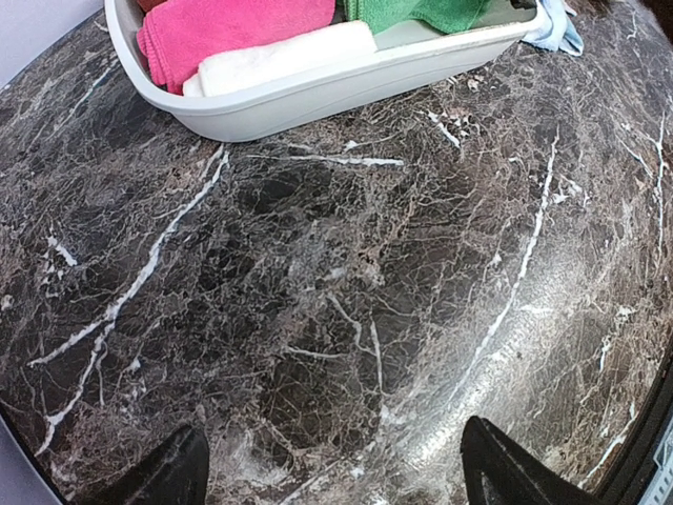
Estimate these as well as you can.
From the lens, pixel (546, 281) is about 25 centimeters away.
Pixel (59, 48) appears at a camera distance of 28 centimeters.
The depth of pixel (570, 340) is 24 centimeters.
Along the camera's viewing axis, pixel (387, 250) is 24 centimeters out.
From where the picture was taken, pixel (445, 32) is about 29 centimeters away.
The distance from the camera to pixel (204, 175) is 25 centimeters.
